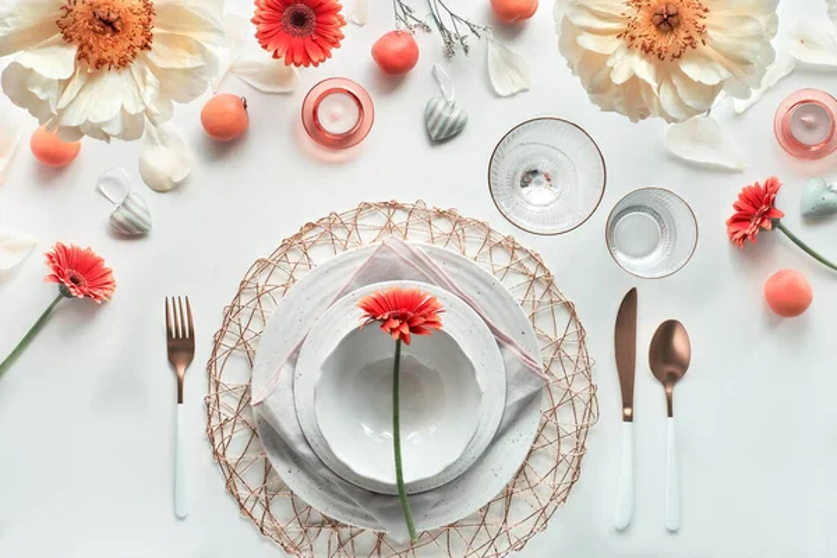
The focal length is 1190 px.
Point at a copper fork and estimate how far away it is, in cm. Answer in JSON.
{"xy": [180, 362], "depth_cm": 113.6}
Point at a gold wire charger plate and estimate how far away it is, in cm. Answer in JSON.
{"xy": [543, 454], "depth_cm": 114.6}
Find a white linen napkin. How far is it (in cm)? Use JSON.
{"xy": [282, 382], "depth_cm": 106.7}
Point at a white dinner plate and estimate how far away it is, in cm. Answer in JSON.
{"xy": [449, 493], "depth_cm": 109.4}
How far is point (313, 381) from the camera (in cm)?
106.6
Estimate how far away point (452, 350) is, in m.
1.07
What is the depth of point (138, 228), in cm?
113.7
